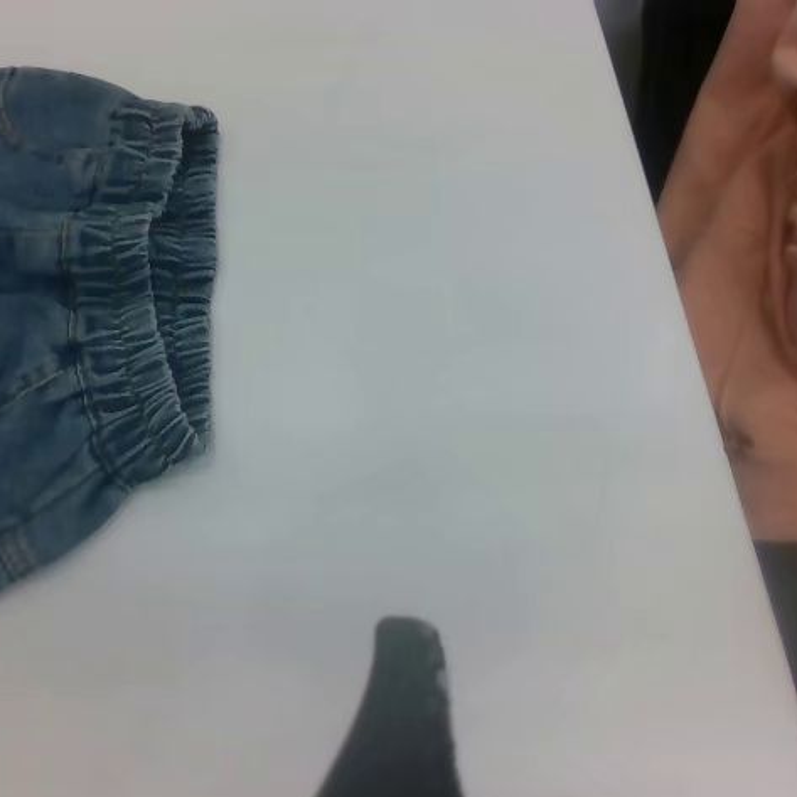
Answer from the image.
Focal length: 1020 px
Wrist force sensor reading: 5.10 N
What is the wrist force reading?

The wrist force sensor reads 5.10 N.

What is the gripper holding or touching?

The gripper doesn't appear to be holding or touching anything.

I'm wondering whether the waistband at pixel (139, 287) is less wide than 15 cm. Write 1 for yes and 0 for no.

1

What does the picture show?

A piece of blue denim clothing with a gathered elastic waistband lies on a white table, with a dark gripper finger at the bottom and peach-coloured fabric at the right.

